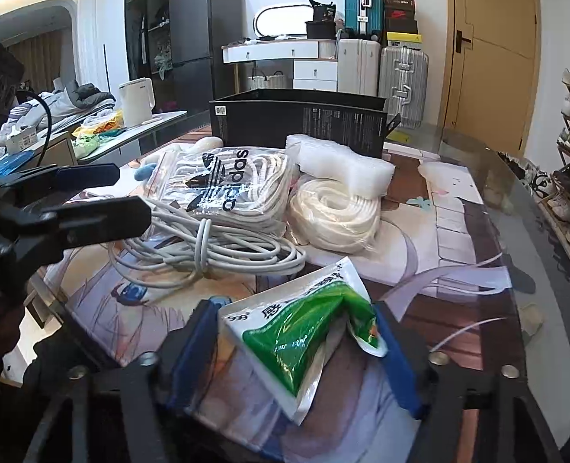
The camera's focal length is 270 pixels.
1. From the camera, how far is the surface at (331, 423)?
~0.094 m
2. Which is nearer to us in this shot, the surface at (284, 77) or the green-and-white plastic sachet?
the green-and-white plastic sachet
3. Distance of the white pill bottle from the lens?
no white pill bottle visible
